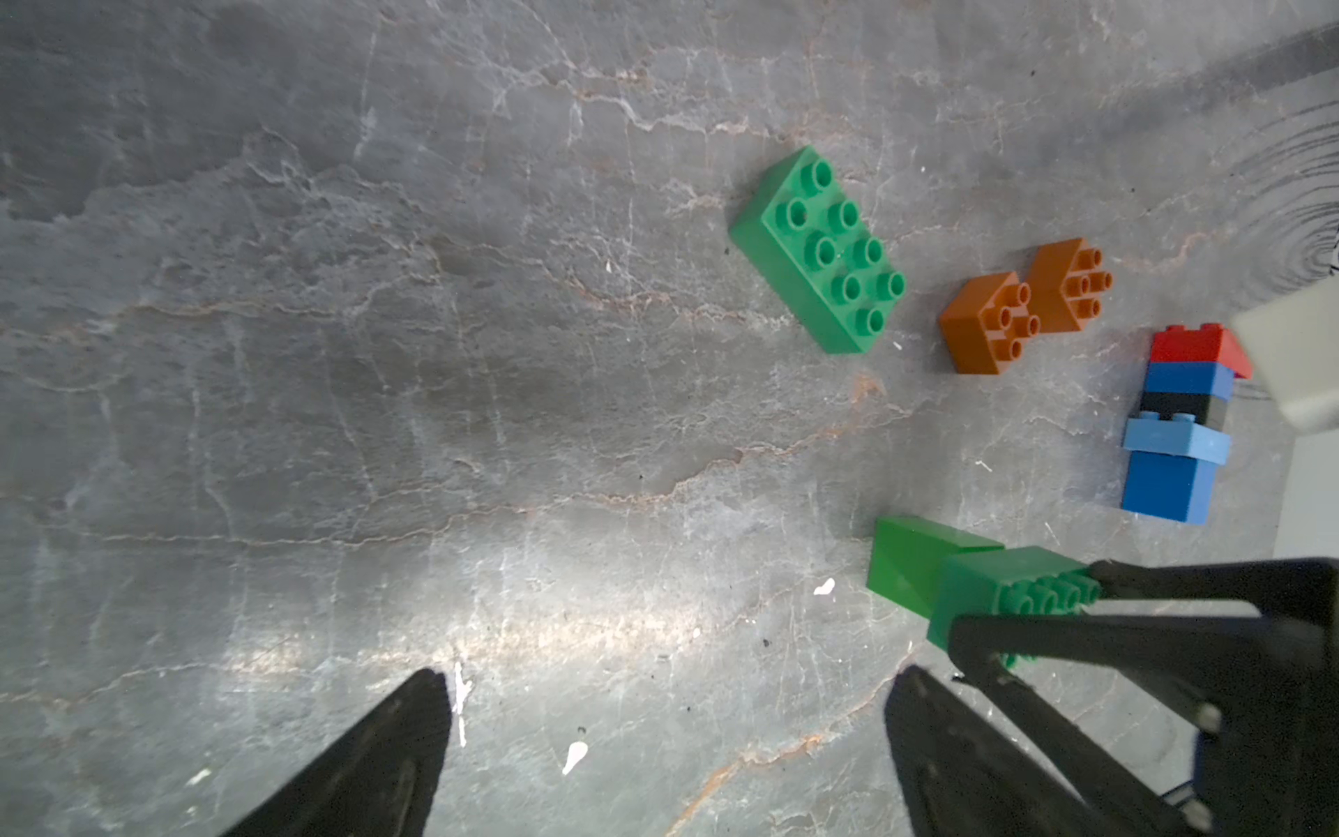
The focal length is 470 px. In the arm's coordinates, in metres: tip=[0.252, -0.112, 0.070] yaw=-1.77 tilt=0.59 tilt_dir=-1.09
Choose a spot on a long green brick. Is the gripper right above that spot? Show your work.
Long green brick: at (802, 234)
Spot straight below the gripper: (574, 569)
Offset right in the image ≈ 0.074 m
Offset up in the image ≈ 0.102 m
Image right, in the arm's axes = (cos(yaw), sin(yaw)) = (cos(-1.77), sin(-1.77)) = (-0.198, -0.980)
Image up, in the arm's axes = (-sin(yaw), cos(yaw)) = (0.980, -0.198)
Move = offset right × image right + offset up × image up = 0.074 × (-0.198, -0.980) + 0.102 × (0.980, -0.198) = (0.085, -0.093) m
Target = tip + move = (0.252, -0.112) + (0.085, -0.093) = (0.337, -0.205) m
Distance to move = √(0.085² + (-0.093)²) = 0.126 m
Lined up (within 0.02 m)? 0.126 ≥ 0.02, so no
